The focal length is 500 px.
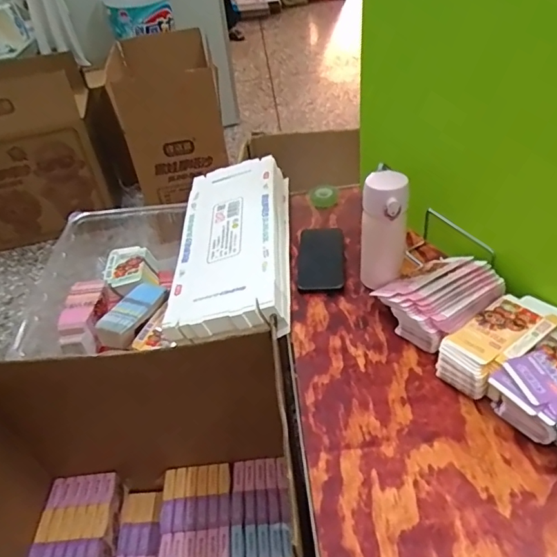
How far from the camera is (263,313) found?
2.436ft

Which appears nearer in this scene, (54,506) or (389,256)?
(389,256)

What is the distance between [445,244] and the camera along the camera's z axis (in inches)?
34.90

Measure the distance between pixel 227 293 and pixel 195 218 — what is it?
247 millimetres

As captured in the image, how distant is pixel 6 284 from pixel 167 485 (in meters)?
1.348

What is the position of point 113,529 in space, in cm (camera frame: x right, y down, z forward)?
(-34.5, 52.7, 105.4)

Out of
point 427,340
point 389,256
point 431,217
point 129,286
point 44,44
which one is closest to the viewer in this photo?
point 427,340

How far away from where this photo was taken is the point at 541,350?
623 mm

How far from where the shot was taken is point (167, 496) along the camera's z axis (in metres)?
1.074

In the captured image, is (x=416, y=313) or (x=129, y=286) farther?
(x=129, y=286)

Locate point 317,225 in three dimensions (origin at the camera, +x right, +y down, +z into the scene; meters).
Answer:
(0.076, -0.102, 0.967)

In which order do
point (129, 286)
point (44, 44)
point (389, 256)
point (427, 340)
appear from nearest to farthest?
1. point (427, 340)
2. point (389, 256)
3. point (129, 286)
4. point (44, 44)

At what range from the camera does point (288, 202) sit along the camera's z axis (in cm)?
99.7

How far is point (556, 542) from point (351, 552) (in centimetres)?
21.0

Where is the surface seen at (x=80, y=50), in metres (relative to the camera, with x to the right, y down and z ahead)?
(-0.758, -0.872, 1.901)

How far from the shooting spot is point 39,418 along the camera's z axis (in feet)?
3.098

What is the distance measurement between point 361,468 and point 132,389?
45.3cm

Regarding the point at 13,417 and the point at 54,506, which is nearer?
the point at 13,417

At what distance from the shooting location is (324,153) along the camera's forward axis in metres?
1.392

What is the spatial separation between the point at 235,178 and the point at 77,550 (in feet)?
2.621

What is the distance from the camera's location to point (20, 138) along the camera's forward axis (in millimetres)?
2185

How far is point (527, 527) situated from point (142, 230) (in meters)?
0.965

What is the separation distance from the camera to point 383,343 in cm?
73.2
